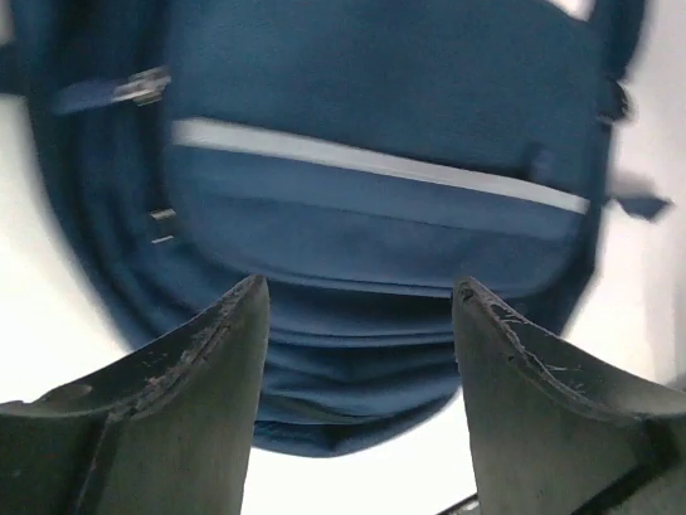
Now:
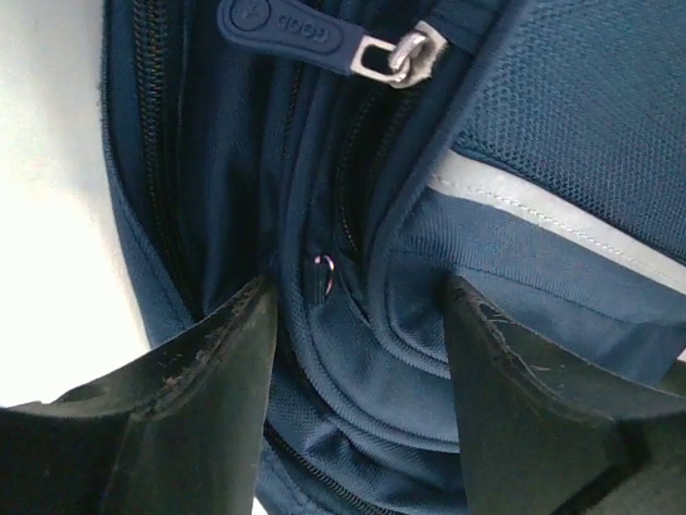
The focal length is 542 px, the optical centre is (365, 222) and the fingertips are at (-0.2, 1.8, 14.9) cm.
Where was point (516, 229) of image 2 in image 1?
[280, 166]
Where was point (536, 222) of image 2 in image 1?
[291, 157]
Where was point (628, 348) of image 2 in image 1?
[467, 248]
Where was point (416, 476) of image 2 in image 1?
[313, 373]
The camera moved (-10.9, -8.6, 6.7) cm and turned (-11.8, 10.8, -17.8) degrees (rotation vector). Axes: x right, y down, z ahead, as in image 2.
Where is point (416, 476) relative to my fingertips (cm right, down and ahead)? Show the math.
Match in image 1: (313, 373)
Lens distortion: small
With the camera's turn undone = (313, 373) rotated by (11.8, -10.8, 17.8) degrees = (184, 224)
Shift in y = 224 - 476 = -252 px
Pixels from centre = 224 - 222 = 2 px
Depth = (focal length × move down - pixels from centre × move ahead) / shift = (542 × (-8.6) - 2 × 6.7) / (-252) = (-4661.2 - 13.4) / (-252) = -4674.6 / (-252) = 18.6 cm
Right of the camera = (x - centre x) × depth / focal length = (416 - 365) × 18.6 / 542 = 1.8 cm
Down from the camera = (y - centre y) × depth / focal length = (476 - 222) × 18.6 / 542 = 8.7 cm
From the fingertips = (right, down, depth) - fingertips = (1.8, 8.7, 18.6) - (-0.2, 1.8, 14.9) = (2.0, 6.9, 3.7) cm
Between the fingers? no
